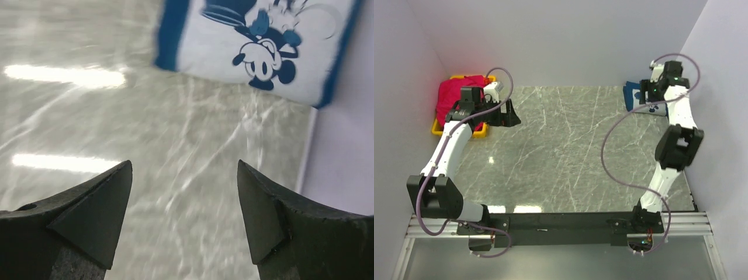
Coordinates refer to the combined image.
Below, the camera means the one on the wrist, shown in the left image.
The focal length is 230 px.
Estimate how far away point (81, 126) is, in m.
0.307
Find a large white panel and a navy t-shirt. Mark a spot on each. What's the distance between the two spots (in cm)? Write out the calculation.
Large white panel: pixel (346, 151), depth ~ 26.1 cm
Navy t-shirt: pixel (170, 35), depth ~ 27.0 cm
Difference in the image plane ~ 24.5 cm
Depth difference = 27.0 - 26.1 = 0.9 cm
Straight-line distance = sqrt(difference in the image plane**2 + depth difference**2) = sqrt(24.5**2 + 0.9**2) = 24.5 cm
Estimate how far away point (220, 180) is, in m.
0.325
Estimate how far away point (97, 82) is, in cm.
29.5
